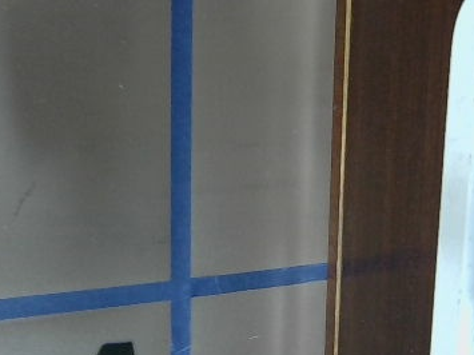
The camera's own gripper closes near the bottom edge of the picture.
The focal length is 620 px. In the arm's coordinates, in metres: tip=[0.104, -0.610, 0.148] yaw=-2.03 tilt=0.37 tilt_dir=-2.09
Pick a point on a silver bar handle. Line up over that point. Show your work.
Silver bar handle: pixel (466, 208)
Spot straight below the gripper: (187, 213)
Offset right in the image ≈ 0.040 m
Offset up in the image ≈ 0.034 m
Image right, in the arm's axes = (cos(yaw), sin(yaw)) = (cos(-2.03), sin(-2.03)) = (-0.443, -0.896)
Image up, in the arm's axes = (-sin(yaw), cos(yaw)) = (0.896, -0.443)
Move = offset right × image right + offset up × image up = 0.040 × (-0.443, -0.896) + 0.034 × (0.896, -0.443) = (0.013, -0.051) m
New position = tip + move = (0.104, -0.610) + (0.013, -0.051) = (0.117, -0.661) m
Distance to move = √(0.013² + (-0.051)²) = 0.053 m
Lined up already (within 0.02 m)? 0.053 ≥ 0.02, so no
